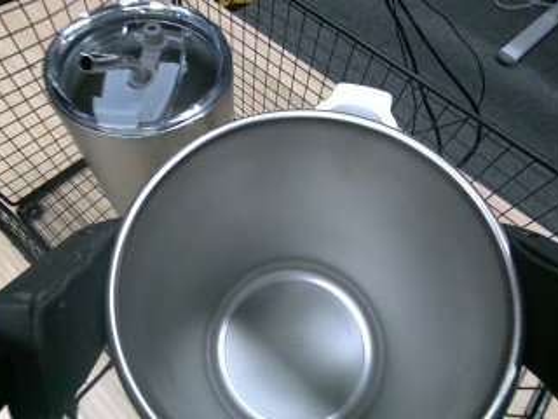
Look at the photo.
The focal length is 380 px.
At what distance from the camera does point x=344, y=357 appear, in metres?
0.102
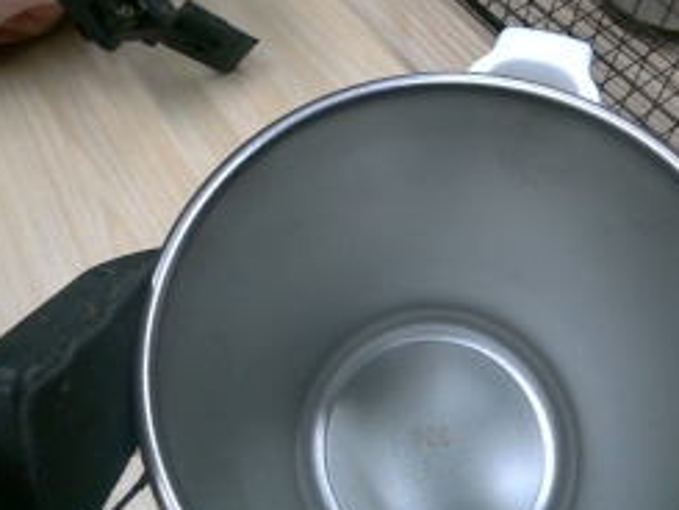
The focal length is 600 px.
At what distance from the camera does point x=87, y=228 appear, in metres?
0.269
